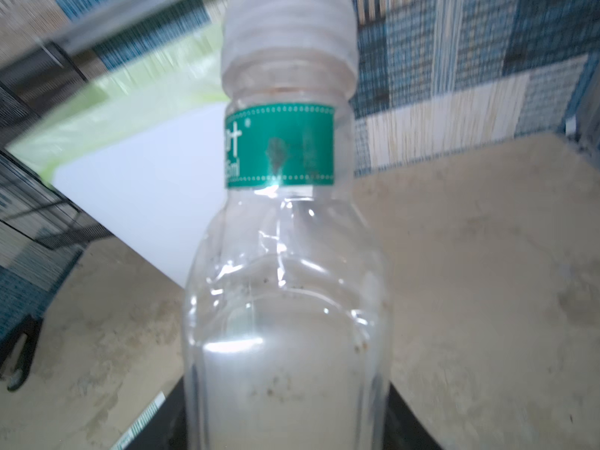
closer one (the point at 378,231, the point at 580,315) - The point at 580,315.
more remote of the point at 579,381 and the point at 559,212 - The point at 559,212.
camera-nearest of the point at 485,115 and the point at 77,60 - The point at 77,60.
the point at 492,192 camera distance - 43.2 cm.
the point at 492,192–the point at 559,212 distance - 8.0 cm.
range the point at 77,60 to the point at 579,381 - 77.8 cm.
